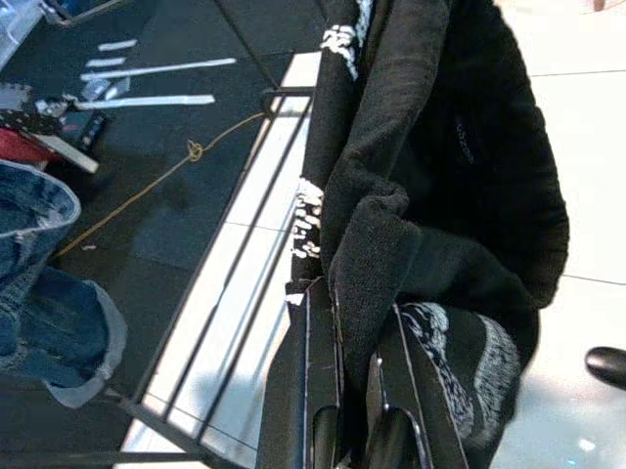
how far past the black cloth at (411, 225) is the point at (150, 402), depth-wise
=> Close to 95.8 cm.
What's the z-distance of the point at (391, 191) from the camera?
=> Somewhere near 9.0 cm.
the depth at the point at (585, 365)?
=> That's 73.2 cm.
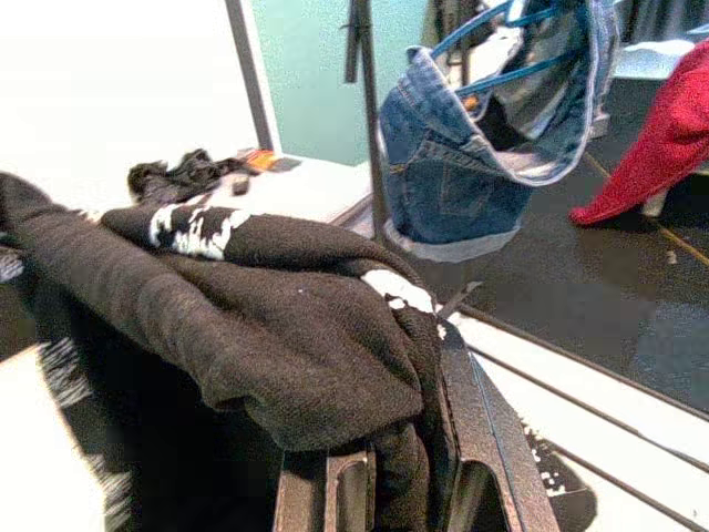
What's the z-distance of the cloth at (278, 334) from the camera?
=> Somewhere near 7.5 cm.
the depth at the point at (377, 311)?
=> That's 7.4 cm.
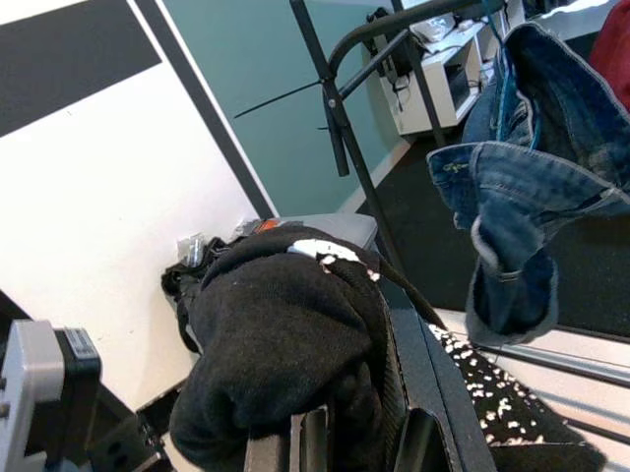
What's the z-distance of the point at (315, 452) from the camera?
=> Somewhere near 6.7 cm.
the depth at the black cloth at (286, 353)?
=> That's 7.2 cm.
